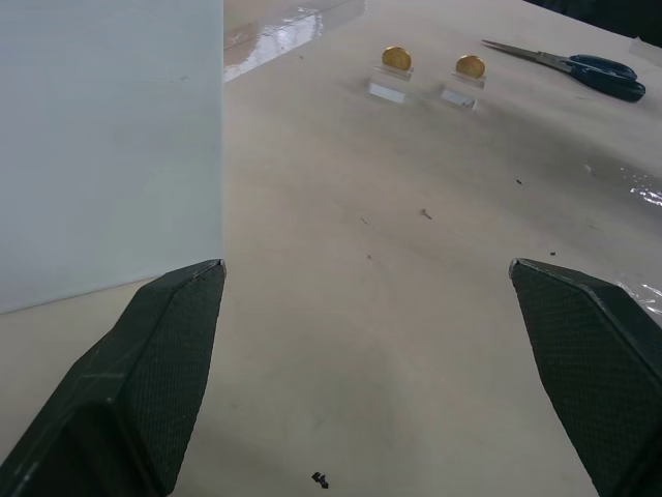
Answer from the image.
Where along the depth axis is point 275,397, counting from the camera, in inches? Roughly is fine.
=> Estimated at 5 in.
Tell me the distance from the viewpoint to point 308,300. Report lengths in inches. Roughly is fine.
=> I'd say 6 in.
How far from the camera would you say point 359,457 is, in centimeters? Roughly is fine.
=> Roughly 12 cm from the viewpoint.
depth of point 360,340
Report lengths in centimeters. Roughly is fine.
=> It's about 15 cm away.
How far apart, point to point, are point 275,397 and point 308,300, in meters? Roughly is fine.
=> 0.04 m or so.
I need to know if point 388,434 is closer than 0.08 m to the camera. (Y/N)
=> N
